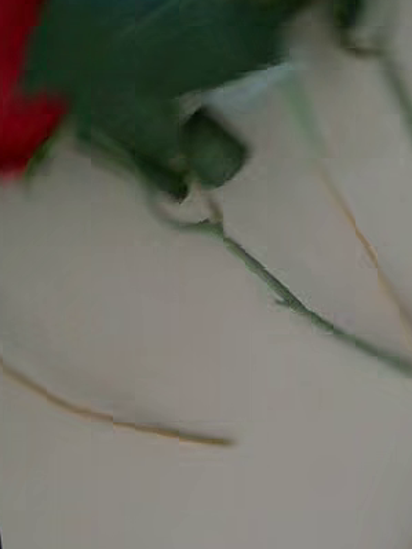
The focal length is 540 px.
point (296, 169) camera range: 29.6 cm
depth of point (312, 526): 31.0 cm
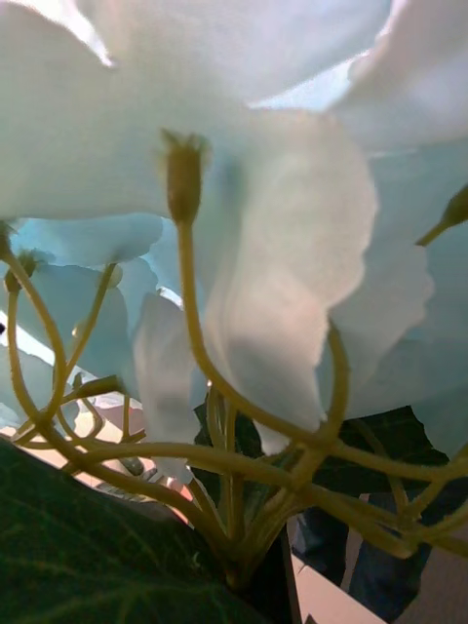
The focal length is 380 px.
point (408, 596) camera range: 87.4 cm
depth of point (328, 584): 45.5 cm
